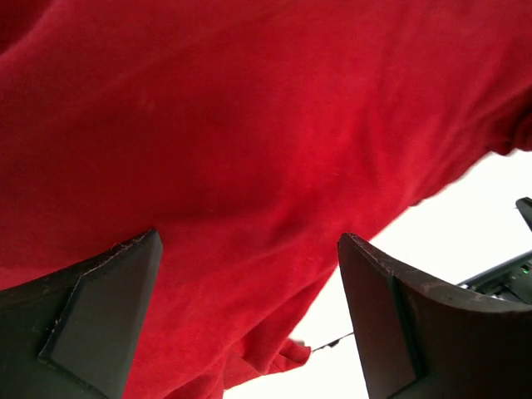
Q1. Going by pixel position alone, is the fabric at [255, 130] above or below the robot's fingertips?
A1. Above.

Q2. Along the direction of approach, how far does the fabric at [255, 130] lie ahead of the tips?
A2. 29 mm.

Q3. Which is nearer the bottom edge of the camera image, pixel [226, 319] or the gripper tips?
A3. Pixel [226, 319].

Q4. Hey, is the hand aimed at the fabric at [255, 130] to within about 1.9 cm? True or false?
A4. False.

